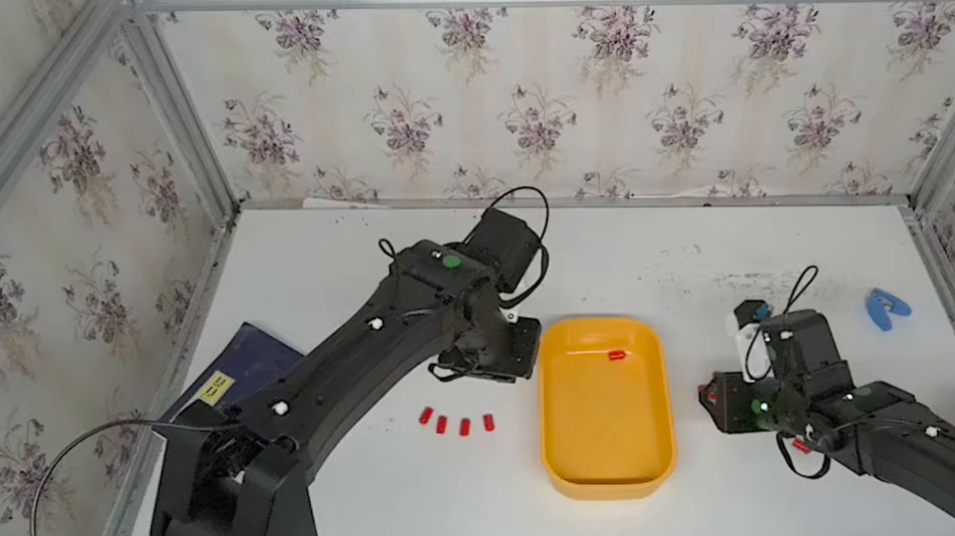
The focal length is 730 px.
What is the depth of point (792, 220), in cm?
123.5
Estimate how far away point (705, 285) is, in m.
1.127
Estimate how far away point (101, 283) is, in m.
0.945
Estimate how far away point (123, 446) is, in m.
0.981
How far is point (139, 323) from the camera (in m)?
1.023
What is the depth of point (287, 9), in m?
1.007
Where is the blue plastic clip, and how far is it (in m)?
(878, 301), 1.084 m
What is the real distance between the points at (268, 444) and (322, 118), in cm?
77.3
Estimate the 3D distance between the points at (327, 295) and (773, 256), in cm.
70.2
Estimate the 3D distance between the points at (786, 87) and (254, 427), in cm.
93.0
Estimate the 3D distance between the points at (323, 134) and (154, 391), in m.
0.453
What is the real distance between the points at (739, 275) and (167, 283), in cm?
86.9
